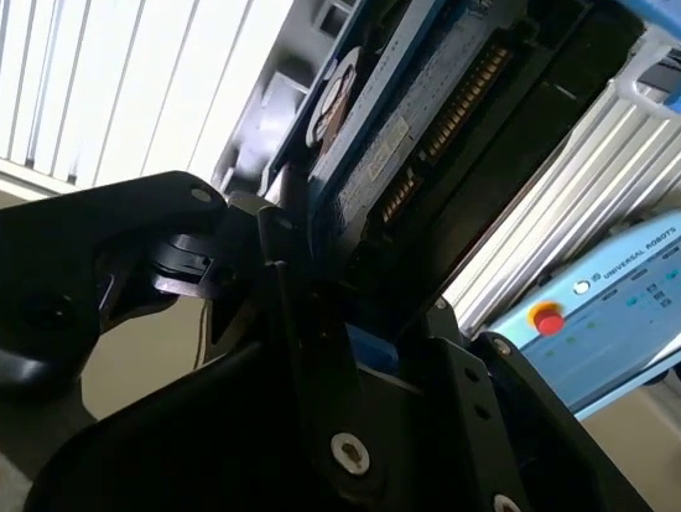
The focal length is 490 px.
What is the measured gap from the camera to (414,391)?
0.094 metres

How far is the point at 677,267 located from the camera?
0.536 meters

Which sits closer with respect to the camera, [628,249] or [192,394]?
[192,394]

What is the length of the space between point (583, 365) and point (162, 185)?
623 millimetres

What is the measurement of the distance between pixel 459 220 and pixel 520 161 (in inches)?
0.62

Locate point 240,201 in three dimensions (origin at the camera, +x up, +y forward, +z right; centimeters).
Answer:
(1.3, 11.8, -2.4)

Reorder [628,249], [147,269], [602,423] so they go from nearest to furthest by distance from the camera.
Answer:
[147,269], [628,249], [602,423]

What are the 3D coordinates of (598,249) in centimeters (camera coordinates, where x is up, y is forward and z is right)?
(0.7, 51.2, 26.6)

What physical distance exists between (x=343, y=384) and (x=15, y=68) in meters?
0.472

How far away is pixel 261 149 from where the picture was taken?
454 millimetres

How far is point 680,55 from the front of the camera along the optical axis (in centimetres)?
28.8

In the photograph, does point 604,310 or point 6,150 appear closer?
point 6,150

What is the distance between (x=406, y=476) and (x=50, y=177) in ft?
1.641

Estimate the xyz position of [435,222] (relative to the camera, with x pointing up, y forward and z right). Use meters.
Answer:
(0.007, 0.099, 0.019)

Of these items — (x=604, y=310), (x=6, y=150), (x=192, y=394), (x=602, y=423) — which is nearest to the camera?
(x=192, y=394)

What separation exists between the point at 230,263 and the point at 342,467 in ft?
0.176

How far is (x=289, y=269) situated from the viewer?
0.095 meters

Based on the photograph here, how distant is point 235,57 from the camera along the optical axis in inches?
16.33

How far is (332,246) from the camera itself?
0.114 metres

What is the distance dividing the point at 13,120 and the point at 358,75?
1.410 ft

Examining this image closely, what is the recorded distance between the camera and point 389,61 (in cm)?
11.6

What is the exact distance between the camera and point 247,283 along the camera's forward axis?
0.107 metres

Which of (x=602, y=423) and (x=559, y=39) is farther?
(x=602, y=423)
